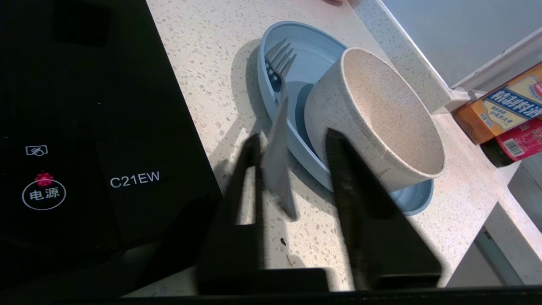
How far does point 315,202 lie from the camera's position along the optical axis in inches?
7.26

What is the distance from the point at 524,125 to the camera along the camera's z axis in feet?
1.482

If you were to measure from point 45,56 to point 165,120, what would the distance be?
6.0 centimetres

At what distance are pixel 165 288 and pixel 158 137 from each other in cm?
6.9

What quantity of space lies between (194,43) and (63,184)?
13.6 centimetres

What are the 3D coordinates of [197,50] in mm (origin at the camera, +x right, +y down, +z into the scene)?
(-53, -76, 197)

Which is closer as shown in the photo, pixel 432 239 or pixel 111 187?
pixel 111 187

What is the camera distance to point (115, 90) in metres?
0.136

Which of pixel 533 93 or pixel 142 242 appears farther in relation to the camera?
pixel 533 93

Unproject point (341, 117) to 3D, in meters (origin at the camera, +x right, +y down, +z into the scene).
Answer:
(0.045, -0.024, 0.175)

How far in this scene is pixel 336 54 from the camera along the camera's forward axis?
11.32 inches

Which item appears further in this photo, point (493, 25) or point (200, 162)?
point (493, 25)

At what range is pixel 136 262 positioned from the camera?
102 millimetres

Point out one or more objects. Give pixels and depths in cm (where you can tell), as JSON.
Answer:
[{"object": "black induction hob", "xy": [85, 127], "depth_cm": 11.8}, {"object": "silver fork", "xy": [277, 156]}, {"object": "cream bowl", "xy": [381, 114], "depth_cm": 25.7}]

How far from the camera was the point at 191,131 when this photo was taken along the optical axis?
0.480ft

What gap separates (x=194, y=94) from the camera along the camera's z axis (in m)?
0.172

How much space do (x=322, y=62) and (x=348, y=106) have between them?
0.430 feet

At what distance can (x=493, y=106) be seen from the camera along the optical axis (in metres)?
0.460
